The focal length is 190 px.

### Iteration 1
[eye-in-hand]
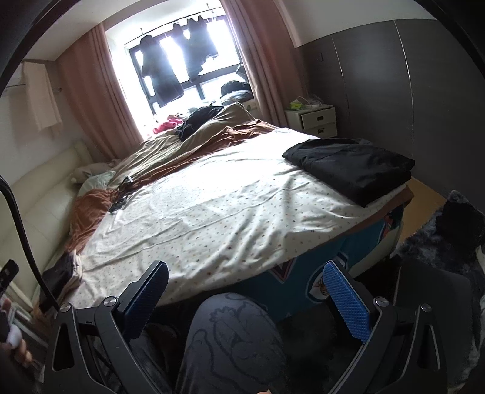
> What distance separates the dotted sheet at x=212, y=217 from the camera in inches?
21.0 inches

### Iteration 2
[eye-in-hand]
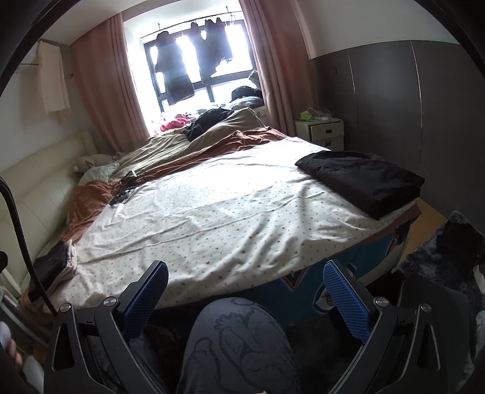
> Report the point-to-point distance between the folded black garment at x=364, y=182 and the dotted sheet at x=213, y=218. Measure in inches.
17.2 inches
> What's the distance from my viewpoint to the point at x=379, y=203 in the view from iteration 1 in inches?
15.0 inches
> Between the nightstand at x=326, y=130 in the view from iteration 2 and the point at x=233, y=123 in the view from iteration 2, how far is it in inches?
34.0 inches
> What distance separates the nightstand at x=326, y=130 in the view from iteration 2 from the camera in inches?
59.4 inches
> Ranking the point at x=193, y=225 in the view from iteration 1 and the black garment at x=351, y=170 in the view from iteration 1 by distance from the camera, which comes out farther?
the point at x=193, y=225 in the view from iteration 1
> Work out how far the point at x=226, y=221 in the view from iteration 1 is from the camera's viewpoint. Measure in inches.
19.8 inches
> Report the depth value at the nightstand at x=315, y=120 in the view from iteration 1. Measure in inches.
58.6 inches
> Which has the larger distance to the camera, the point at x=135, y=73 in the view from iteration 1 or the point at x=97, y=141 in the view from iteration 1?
the point at x=135, y=73 in the view from iteration 1
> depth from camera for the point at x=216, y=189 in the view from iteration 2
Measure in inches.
27.9 inches
